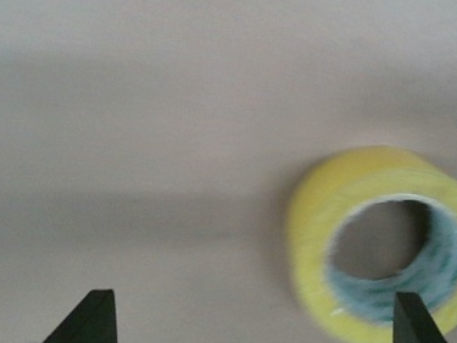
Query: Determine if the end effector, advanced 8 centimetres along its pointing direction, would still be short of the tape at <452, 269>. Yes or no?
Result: Yes
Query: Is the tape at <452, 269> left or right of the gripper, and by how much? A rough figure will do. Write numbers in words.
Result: Eleven centimetres to the right
